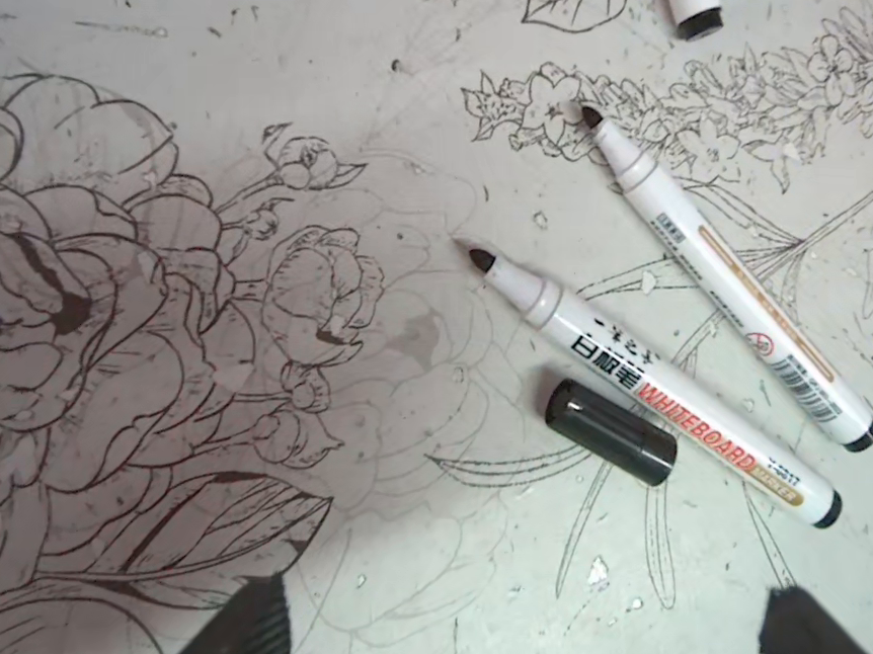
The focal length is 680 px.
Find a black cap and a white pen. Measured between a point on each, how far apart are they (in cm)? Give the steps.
Black cap: pixel (578, 412), depth ≈ 17.5 cm
White pen: pixel (545, 303), depth ≈ 17.5 cm
Difference in the image plane ≈ 2.8 cm
Depth difference = 17.5 − 17.5 = 0.0 cm
Straight-line distance = √(difference in the image plane² + depth difference²) = √(2.8² + 0.0²) = 2.8 cm
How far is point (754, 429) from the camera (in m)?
0.191
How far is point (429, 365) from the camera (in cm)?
17.5
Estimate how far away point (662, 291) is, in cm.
20.2
